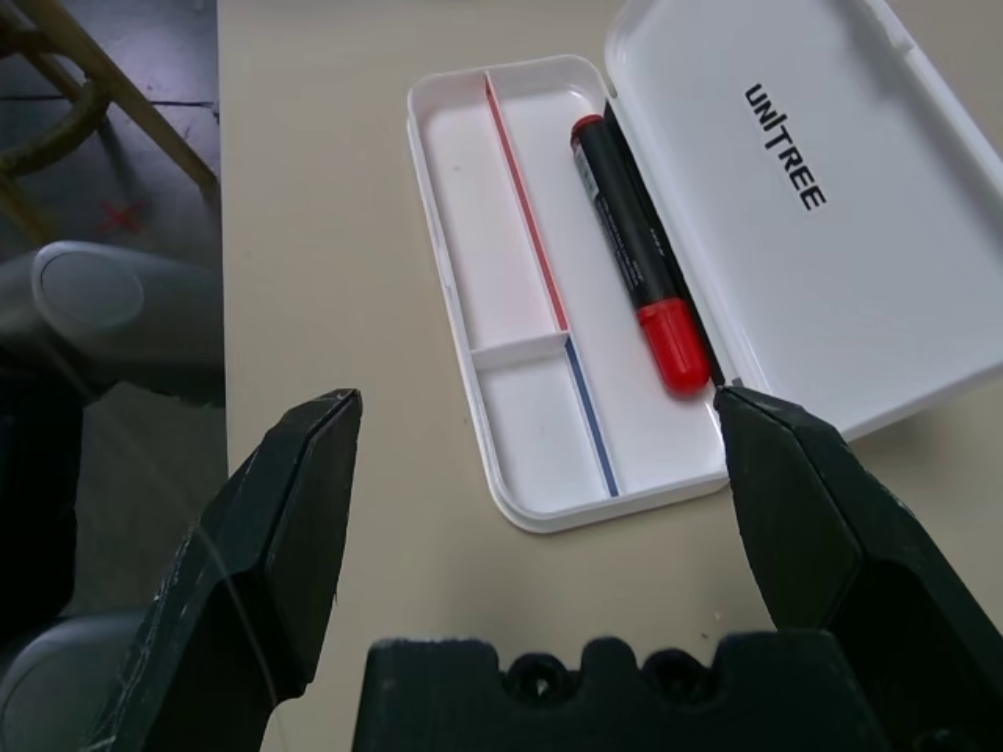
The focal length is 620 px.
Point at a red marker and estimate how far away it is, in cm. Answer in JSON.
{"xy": [663, 312], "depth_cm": 22.0}
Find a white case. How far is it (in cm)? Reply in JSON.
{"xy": [854, 309], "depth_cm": 18.0}
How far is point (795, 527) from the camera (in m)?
0.09
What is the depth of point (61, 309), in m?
0.37
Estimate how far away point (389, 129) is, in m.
0.28
